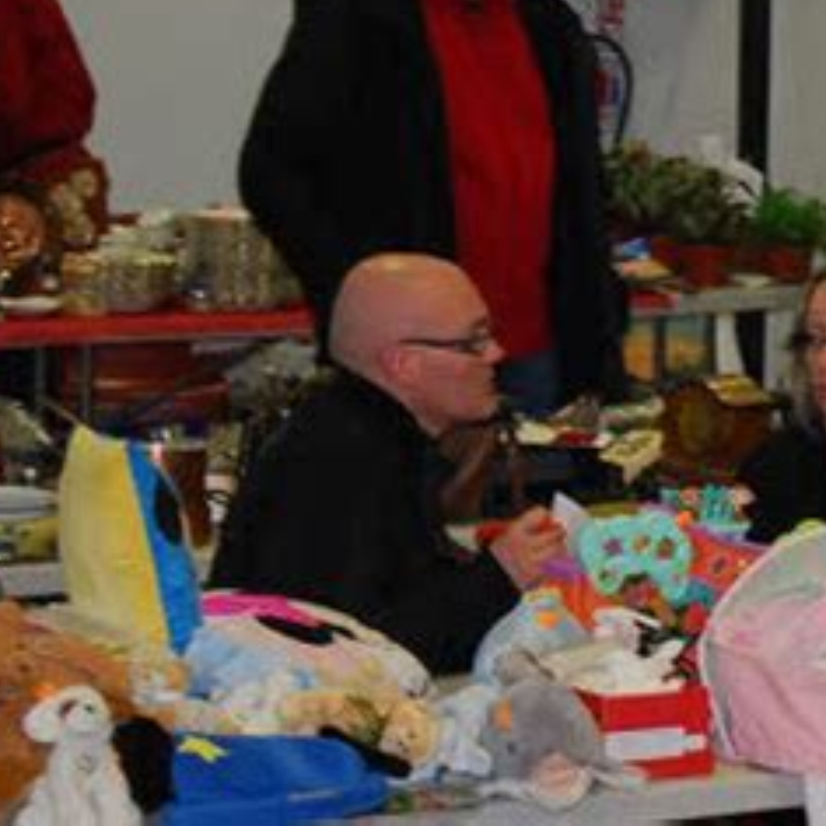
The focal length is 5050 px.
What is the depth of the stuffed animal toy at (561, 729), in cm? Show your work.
Edges: (519, 650), (624, 788)
True span ≈ 18.6 cm
Span in pixels = √((624 − 519)² + (788 − 650)²) = 173 px
Distance from the camera = focal length × true span ÷ span in pixels = 5050 × 18.6 ÷ 173 = 542.9 cm
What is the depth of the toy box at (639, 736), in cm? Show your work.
Edges: (579, 697), (708, 698)
True span ≈ 14.3 cm
Span in pixels = √((708 − 579)² + (698 − 697)²) = 129 px
Distance from the camera = focal length × true span ÷ span in pixels = 5050 × 14.3 ÷ 129 = 559.8 cm
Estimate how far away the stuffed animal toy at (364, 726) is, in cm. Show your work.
Edges: (284, 698), (435, 751)
True span ≈ 17.0 cm
Span in pixels = √((435 − 284)² + (751 − 698)²) = 160 px
Distance from the camera = focal length × true span ÷ span in pixels = 5050 × 17.0 ÷ 160 = 536.6 cm
